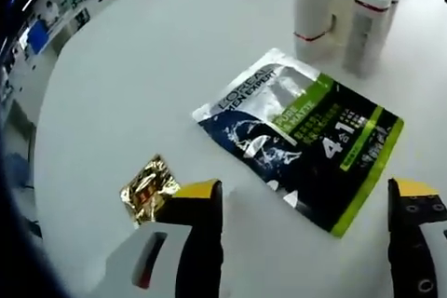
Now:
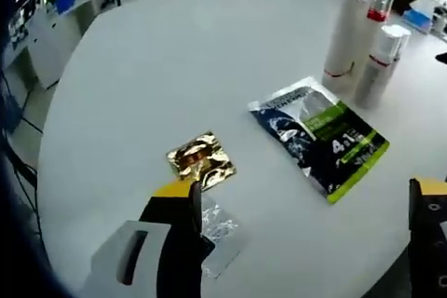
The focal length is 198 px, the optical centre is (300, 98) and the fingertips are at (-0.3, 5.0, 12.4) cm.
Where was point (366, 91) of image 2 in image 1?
[358, 53]
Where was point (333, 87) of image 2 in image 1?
[311, 55]
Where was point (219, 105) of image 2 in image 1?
[165, 119]
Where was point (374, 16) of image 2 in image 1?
out of view
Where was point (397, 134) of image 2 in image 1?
[410, 105]
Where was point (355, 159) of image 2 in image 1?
[361, 160]
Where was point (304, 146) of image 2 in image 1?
[282, 158]
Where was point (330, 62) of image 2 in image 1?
[300, 20]
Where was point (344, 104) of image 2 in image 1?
[329, 78]
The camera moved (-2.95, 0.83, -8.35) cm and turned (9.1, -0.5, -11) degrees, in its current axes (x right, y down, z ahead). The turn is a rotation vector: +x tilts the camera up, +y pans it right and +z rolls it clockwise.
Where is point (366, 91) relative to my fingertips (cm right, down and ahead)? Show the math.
Same point in image 1: (358, 53)
Lens distortion: small
Without the rotation = (358, 53) rotated by (-9.1, 0.5, 11) degrees = (363, 97)
Disparity in y = 97 - 91 = 6 px, too small to triangulate
Estimated depth ≈ 26.7 cm
Right of the camera ≈ 9.3 cm
Down from the camera ≈ -1.0 cm
From the fingertips = (right, down, depth) - fingertips = (9.3, -1.0, 26.7) - (-0.3, 5.0, 12.4) = (9.6, -6.0, 14.3) cm
Between the fingers? no
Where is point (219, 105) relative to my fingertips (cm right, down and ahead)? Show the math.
Same point in image 1: (165, 119)
Lens distortion: too large to triangulate
Estimated depth ≈ 24.6 cm
Right of the camera ≈ -10.7 cm
Down from the camera ≈ 0.9 cm
From the fingertips = (right, down, depth) - fingertips = (-10.7, 0.9, 24.6) - (-0.3, 5.0, 12.4) = (-10.4, -4.1, 12.2) cm
Between the fingers? no
